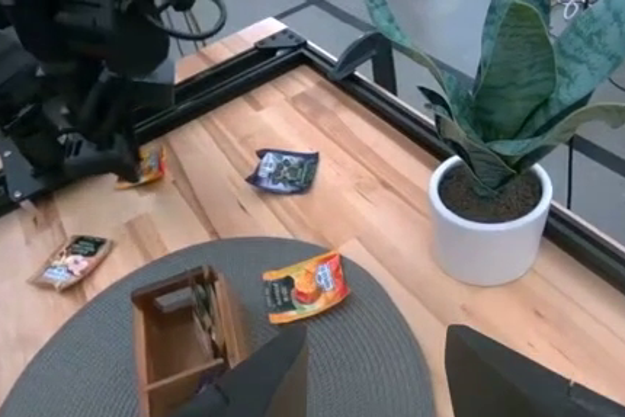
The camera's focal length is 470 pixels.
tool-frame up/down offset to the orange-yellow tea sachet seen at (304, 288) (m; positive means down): 0.114
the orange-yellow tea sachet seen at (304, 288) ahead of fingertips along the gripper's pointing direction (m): 0.296
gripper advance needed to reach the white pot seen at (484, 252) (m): 0.256
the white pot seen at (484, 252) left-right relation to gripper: right
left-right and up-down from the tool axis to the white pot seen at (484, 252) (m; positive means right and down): [0.105, 0.066]
